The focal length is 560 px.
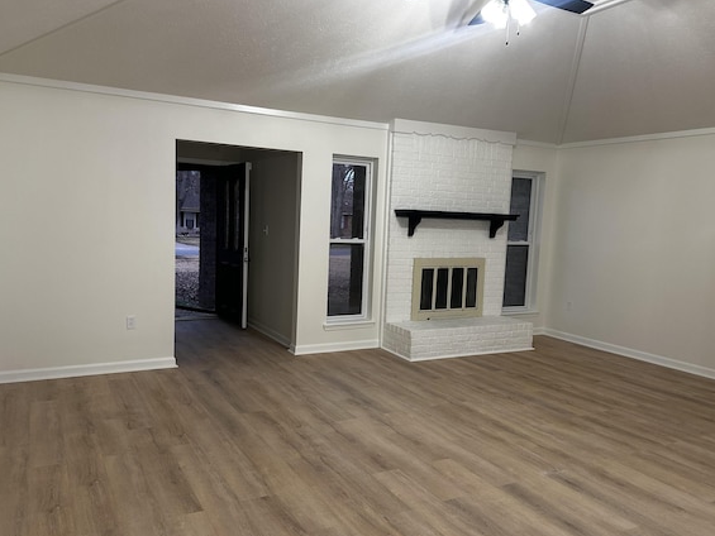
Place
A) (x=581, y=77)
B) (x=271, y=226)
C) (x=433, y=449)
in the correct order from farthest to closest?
(x=271, y=226), (x=581, y=77), (x=433, y=449)

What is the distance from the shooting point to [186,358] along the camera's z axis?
5.09 meters

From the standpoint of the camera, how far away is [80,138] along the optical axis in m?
4.26

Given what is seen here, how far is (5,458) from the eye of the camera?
2962 millimetres

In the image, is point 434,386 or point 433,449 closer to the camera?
point 433,449

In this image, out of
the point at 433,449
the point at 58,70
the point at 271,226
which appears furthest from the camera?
the point at 271,226

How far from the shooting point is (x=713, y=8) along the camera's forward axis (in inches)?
151

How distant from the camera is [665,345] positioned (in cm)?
565

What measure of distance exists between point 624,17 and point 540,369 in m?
3.02

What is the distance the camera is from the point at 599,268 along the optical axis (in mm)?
6292

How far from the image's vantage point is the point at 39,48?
374cm

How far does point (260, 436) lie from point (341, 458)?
559 mm

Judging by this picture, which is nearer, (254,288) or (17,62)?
(17,62)

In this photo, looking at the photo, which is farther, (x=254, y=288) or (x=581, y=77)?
(x=254, y=288)

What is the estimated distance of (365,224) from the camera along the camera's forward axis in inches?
228

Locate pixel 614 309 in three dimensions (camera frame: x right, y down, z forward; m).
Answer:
(2.75, 0.44, 6.12)

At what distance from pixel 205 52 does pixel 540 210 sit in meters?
4.41

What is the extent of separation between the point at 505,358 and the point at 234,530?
3.82 m

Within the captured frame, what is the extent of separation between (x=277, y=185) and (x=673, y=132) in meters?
3.93

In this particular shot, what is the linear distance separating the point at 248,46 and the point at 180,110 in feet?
3.10

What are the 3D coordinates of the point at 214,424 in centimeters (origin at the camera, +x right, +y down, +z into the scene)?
(-92, 101, 360)

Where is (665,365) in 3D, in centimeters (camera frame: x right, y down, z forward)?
(302, 96, 562)

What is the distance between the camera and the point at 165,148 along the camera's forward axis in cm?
457
